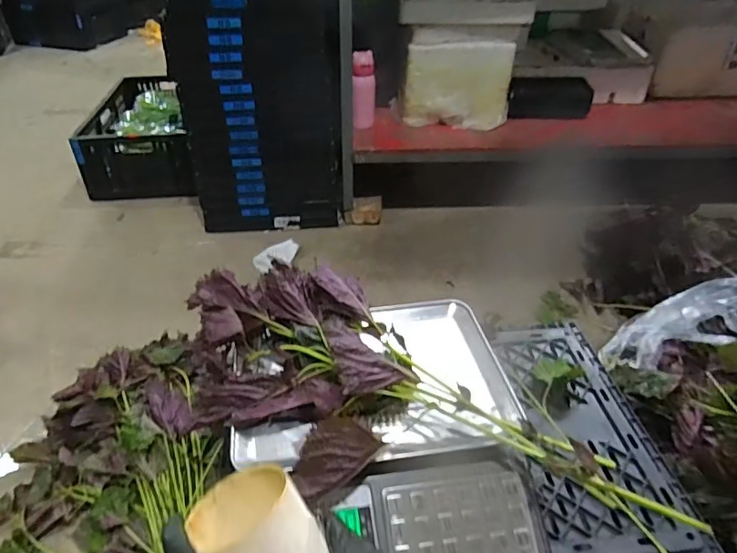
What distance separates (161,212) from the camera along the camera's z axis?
61.93 inches

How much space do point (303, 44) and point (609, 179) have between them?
102.2cm

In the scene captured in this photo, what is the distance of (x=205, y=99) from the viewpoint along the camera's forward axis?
4.125 feet

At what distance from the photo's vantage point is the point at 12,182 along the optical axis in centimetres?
167.6

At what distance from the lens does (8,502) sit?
0.83m

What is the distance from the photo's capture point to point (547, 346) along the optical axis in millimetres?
884

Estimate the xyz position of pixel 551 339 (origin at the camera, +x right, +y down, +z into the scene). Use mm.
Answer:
(304, 104, 896)

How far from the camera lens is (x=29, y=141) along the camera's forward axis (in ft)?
6.25

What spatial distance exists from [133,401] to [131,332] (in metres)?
0.31

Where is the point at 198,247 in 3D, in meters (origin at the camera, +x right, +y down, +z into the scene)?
(-0.491, -0.084, 1.434)

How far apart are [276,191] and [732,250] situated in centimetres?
112.8

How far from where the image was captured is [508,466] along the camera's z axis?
23.73 inches

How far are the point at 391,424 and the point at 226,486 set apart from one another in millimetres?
294

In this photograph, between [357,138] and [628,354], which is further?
[357,138]

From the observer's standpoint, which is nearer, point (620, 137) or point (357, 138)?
point (357, 138)

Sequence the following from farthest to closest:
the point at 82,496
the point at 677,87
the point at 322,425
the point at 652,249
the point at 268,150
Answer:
the point at 677,87, the point at 268,150, the point at 652,249, the point at 82,496, the point at 322,425

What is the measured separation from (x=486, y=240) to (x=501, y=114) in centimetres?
37.6

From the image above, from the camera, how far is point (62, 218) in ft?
4.93

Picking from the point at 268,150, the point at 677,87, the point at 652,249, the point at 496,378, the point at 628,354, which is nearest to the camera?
the point at 496,378

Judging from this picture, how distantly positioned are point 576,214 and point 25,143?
6.628ft

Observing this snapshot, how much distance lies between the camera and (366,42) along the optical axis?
1670 mm

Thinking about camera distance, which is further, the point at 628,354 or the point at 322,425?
the point at 628,354

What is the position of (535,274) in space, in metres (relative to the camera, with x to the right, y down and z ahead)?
(0.432, -0.007, 1.387)
